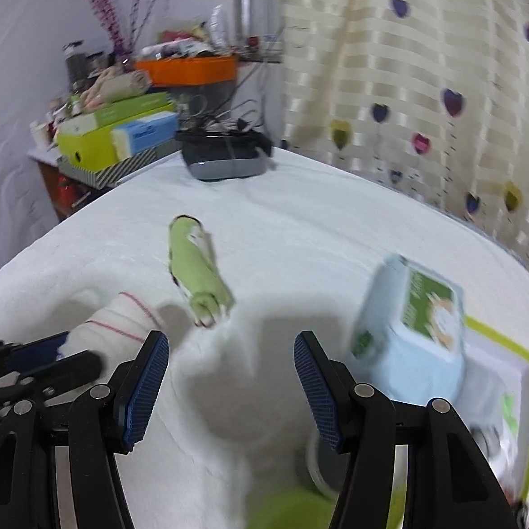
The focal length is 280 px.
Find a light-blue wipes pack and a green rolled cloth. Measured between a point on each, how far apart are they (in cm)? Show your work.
Light-blue wipes pack: pixel (410, 326), depth ≈ 16.0 cm
Green rolled cloth: pixel (197, 276), depth ≈ 22.7 cm
Offset in the image plane ≈ 15.7 cm
Depth offset = 22.7 − 16.0 = 6.7 cm
Straight-line distance = √(offset in the image plane² + depth offset²) = √(15.7² + 6.7²) = 17.1 cm
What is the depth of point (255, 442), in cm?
17.4
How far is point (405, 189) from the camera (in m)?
0.558
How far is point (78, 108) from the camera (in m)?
0.670
